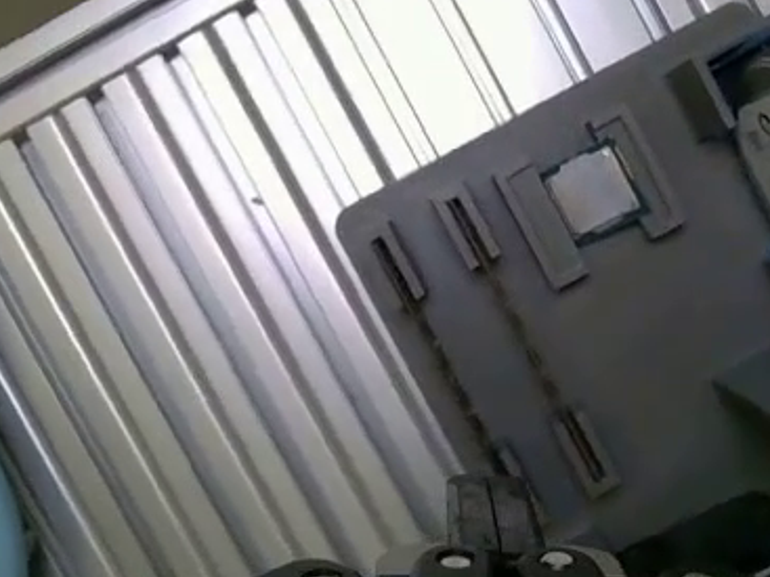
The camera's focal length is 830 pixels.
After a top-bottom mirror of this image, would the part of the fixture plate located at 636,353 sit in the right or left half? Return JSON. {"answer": "right"}
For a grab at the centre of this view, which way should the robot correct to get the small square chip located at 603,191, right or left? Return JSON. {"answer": "right"}
